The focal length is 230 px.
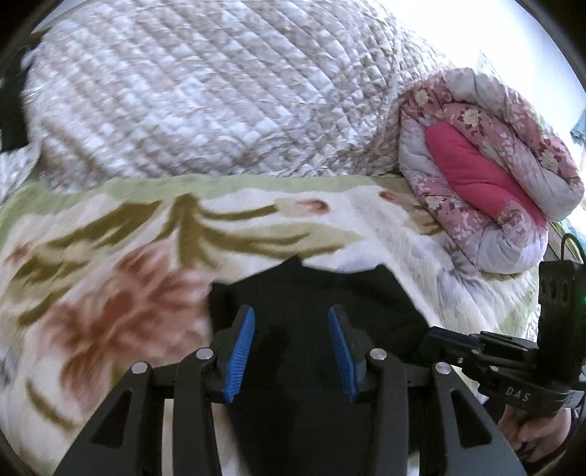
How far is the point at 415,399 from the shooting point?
0.061m

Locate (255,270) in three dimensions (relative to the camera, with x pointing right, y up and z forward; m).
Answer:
(-0.037, -0.021, 0.243)

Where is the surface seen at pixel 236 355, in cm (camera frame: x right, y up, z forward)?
(-2.1, -4.1, 7.9)

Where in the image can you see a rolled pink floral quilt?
(487, 176)

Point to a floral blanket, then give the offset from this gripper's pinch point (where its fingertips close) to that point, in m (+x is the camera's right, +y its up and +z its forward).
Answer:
(110, 293), offset (-0.187, -0.010, 0.046)

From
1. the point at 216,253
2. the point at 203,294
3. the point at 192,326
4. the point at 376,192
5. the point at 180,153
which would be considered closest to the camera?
the point at 192,326

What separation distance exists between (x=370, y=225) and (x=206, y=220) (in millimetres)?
253

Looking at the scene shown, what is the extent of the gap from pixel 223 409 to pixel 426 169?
1.895ft

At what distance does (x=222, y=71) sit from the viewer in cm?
29.5

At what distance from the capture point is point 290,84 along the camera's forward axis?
32.7 centimetres

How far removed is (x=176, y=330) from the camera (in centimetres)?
17.2

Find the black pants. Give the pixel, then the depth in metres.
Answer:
[311, 293], 0.204 metres

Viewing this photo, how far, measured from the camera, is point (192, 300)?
0.202m

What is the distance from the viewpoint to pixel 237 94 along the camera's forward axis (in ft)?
1.064

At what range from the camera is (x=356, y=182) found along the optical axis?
16.72 inches

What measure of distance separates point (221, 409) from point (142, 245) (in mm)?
205

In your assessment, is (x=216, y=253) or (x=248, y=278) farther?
(x=216, y=253)

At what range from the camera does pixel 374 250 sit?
0.300 m

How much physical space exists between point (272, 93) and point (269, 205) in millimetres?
221

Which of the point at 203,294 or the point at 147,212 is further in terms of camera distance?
the point at 147,212

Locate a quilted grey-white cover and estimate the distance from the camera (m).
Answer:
(220, 92), 0.314 m
